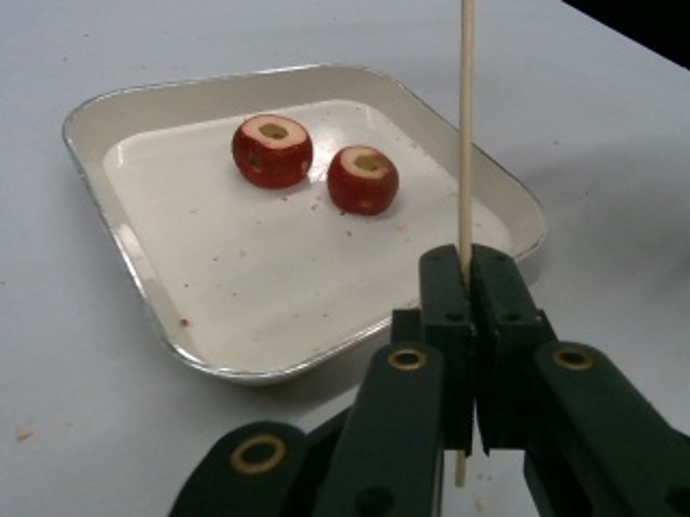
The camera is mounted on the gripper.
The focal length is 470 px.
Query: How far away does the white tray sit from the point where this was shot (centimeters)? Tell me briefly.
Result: Its depth is about 16.3 cm.
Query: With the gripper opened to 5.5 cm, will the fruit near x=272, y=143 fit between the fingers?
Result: yes
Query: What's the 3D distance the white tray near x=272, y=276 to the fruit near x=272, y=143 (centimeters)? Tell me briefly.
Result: They're about 5.4 cm apart.
